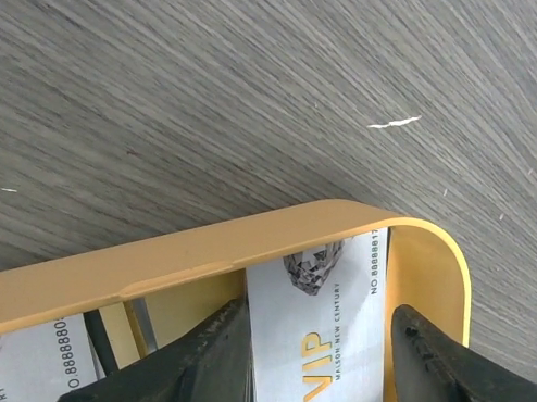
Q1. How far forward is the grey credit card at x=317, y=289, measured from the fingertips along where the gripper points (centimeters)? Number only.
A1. 0.7

